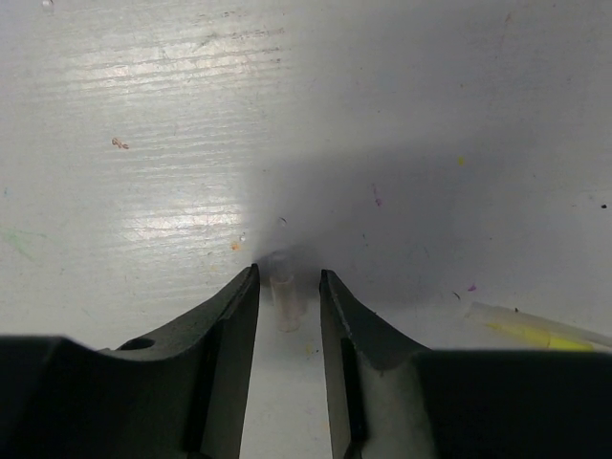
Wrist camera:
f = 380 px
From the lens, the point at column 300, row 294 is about 15.5 cm away.
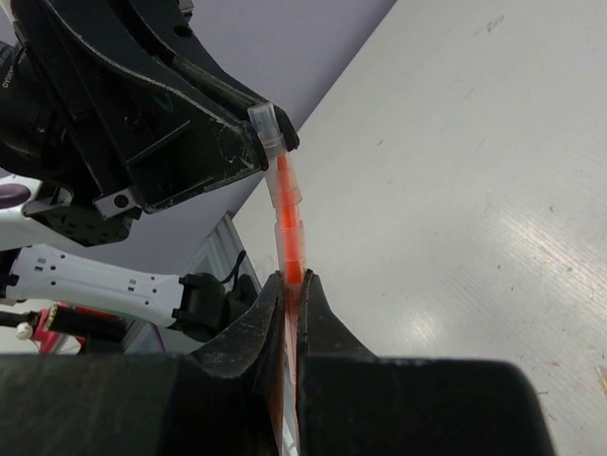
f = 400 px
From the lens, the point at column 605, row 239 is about 34.7 cm away.
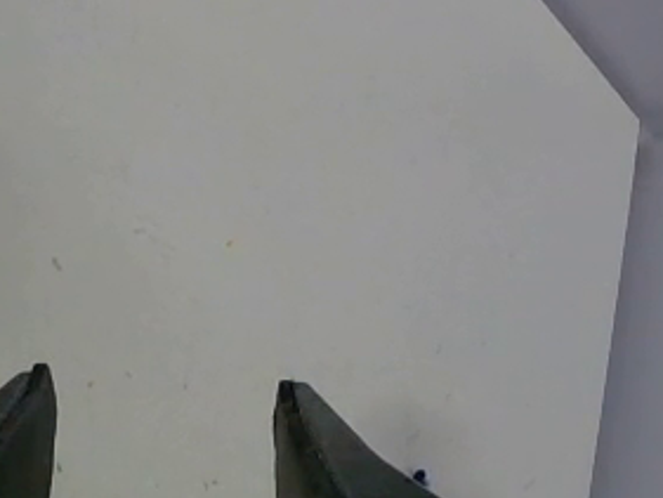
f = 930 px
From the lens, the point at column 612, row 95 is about 86.8 cm away.
